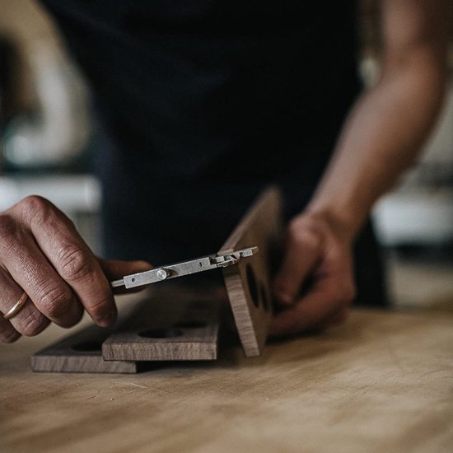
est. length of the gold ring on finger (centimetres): 2.0
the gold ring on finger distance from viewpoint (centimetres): 53.8
